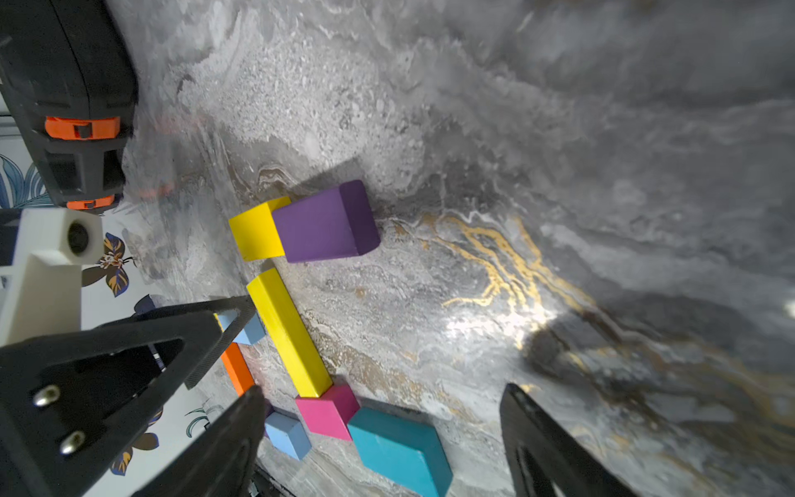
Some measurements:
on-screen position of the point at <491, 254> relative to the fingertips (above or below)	Above
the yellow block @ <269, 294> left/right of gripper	Left
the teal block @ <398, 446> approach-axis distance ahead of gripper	2.4 cm
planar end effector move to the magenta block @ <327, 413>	Left: 4.0 cm / down: 9.3 cm
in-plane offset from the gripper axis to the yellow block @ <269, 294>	Left: 8.1 cm / down: 2.8 cm
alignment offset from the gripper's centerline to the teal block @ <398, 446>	Right: 0.7 cm / down: 6.7 cm
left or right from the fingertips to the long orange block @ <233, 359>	Left
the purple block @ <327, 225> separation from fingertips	7.2 cm
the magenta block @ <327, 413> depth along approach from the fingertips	5.8 cm
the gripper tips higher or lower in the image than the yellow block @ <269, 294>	Lower
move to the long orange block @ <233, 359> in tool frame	Left: 17.5 cm / down: 16.5 cm / forward: 16.5 cm
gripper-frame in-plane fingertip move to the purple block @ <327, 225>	Left: 2.8 cm / up: 3.8 cm
